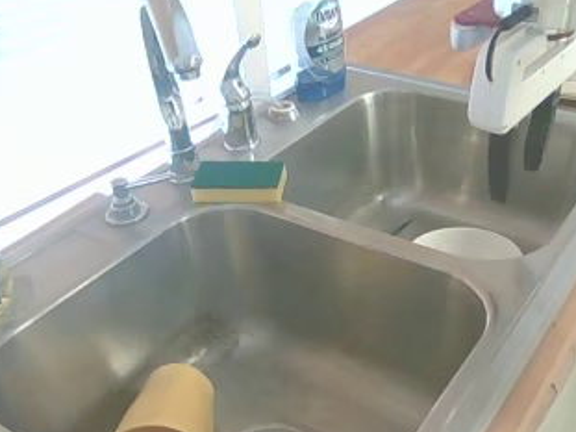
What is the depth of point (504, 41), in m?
0.603
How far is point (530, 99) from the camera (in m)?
0.660
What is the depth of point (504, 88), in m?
0.607
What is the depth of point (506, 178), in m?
0.704
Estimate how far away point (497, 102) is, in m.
0.615
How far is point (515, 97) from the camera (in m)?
0.627
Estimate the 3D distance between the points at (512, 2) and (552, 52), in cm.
7.6
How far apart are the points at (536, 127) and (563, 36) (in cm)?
13.4
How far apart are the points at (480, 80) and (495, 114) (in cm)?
3.1
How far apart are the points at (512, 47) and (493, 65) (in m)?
0.021
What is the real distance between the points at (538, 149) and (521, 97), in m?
0.146
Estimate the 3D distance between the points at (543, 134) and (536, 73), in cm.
12.3
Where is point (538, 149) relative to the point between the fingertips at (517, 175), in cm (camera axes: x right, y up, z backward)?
2.5, 2.8, -1.7
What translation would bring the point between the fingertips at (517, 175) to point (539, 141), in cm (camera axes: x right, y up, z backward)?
2.6, 3.6, -1.1
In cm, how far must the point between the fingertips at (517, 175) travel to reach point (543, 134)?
5.1
